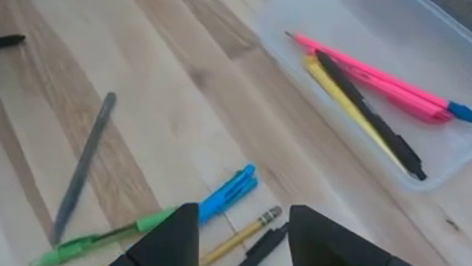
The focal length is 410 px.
[INFO] the yellow pen at pixel (346, 103) ahead of fingertips along the approach axis: 25.5 centimetres
[INFO] the black pen at pixel (374, 117) side-to-side offset from the jaws: 13.5 centimetres right
[INFO] lateral correction for the yellow pen at pixel (346, 103): Right
[INFO] the black pen at pixel (374, 117) forward separation from the fingertips along the gripper's pointing direction: 24.2 centimetres
